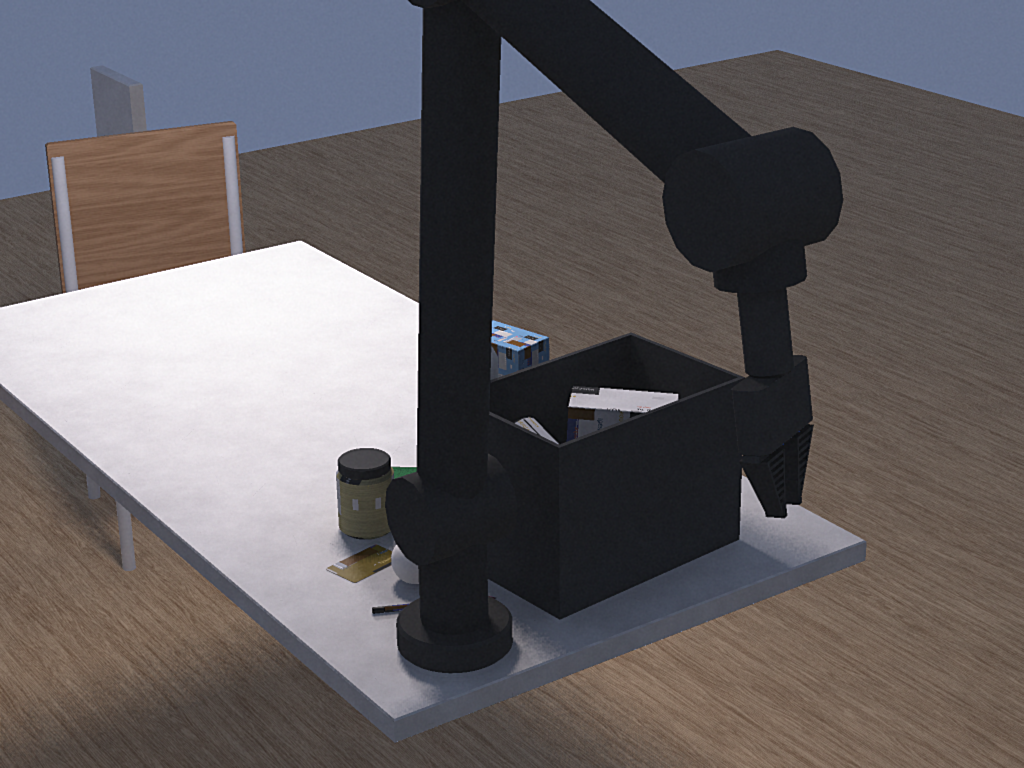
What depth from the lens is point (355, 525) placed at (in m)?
2.424

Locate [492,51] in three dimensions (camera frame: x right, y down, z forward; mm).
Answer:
(-19, -321, 1872)

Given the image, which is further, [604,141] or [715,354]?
[604,141]

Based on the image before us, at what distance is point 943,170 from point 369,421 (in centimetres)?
445.2

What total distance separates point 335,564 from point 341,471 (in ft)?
0.387

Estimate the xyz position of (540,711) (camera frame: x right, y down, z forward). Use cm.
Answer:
(5.4, 61.7, 364.8)

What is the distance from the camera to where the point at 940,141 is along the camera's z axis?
7.134 meters

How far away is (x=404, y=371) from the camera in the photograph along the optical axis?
294.0 centimetres

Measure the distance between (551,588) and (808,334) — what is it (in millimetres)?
3264

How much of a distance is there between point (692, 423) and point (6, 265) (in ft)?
13.605

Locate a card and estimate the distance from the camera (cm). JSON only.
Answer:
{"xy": [362, 564], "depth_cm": 237.5}

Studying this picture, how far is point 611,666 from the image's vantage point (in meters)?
3.793

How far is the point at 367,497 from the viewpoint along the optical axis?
240.7 cm

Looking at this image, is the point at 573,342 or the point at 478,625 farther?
the point at 573,342

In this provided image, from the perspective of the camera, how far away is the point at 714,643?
3867 millimetres

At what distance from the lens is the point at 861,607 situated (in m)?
3.991

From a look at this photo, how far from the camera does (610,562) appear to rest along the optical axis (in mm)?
2274

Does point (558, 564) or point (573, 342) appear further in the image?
point (573, 342)
